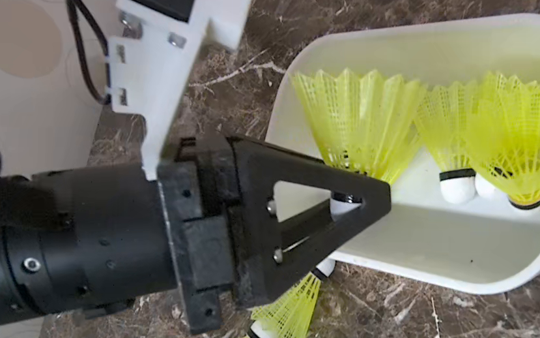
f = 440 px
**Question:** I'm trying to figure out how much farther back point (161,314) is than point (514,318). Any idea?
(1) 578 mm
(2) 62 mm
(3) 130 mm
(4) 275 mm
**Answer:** (4)

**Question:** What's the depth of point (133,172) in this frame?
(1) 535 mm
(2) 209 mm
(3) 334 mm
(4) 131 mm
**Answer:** (2)

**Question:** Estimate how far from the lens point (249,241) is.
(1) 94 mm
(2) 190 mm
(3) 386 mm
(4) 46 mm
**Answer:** (2)

